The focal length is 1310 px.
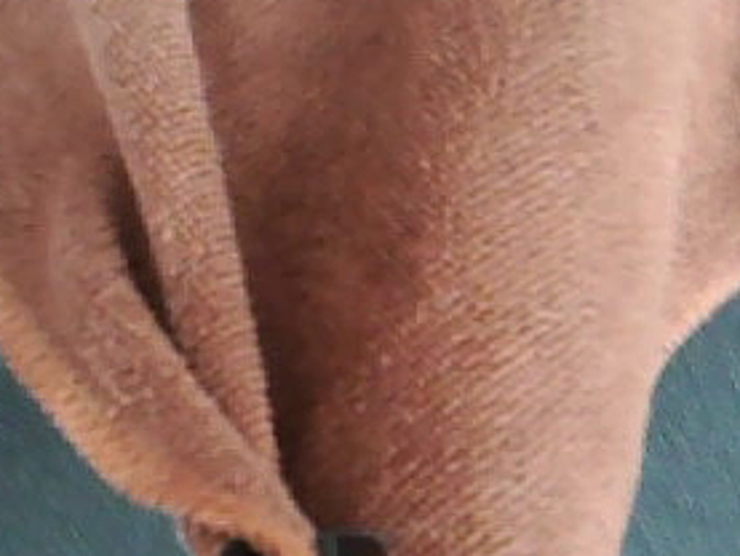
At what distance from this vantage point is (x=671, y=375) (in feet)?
0.880

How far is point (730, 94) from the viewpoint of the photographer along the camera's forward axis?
0.240 m

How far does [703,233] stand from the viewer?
0.783 ft

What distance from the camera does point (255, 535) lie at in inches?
4.47

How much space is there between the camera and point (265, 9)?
8.36 inches

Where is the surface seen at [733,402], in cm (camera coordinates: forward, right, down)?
(27.1, 7.3, 2.5)

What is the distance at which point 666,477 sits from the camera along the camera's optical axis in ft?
0.897

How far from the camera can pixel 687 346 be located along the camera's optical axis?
267mm

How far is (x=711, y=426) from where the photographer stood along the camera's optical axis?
0.891 feet

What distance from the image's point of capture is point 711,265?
0.790ft
